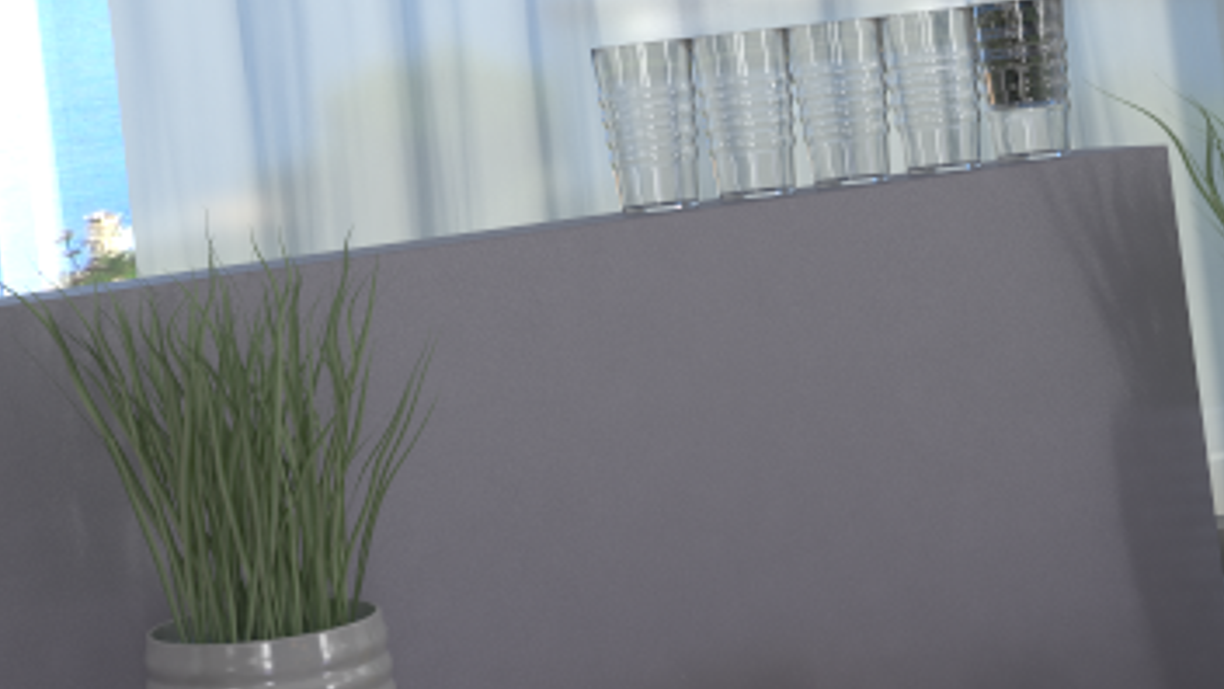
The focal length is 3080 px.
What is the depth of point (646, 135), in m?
2.15
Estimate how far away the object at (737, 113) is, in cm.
221.8
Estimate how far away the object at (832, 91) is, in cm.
224.9
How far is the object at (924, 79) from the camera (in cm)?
228.1
